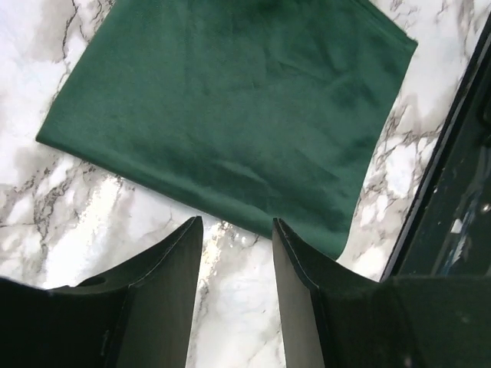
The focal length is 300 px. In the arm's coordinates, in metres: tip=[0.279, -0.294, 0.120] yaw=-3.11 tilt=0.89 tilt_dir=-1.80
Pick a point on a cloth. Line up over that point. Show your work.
Cloth: at (244, 109)
Where the gripper would land: (203, 208)
Offset right in the image ≈ 0.035 m
Offset up in the image ≈ 0.081 m
Image right, in the arm's axes = (cos(yaw), sin(yaw)) = (cos(-3.11), sin(-3.11)) = (-1.000, -0.032)
Image up, in the arm's axes = (-sin(yaw), cos(yaw)) = (0.032, -1.000)
Move = offset right × image right + offset up × image up = 0.035 × (-1.000, -0.032) + 0.081 × (0.032, -1.000) = (-0.032, -0.082) m
Goal = tip + move = (0.279, -0.294) + (-0.032, -0.082) = (0.247, -0.376) m
Length of the move = √((-0.032)² + (-0.082)²) = 0.088 m
Lined up before moving (within 0.02 m)? 0.088 ≥ 0.02, so no
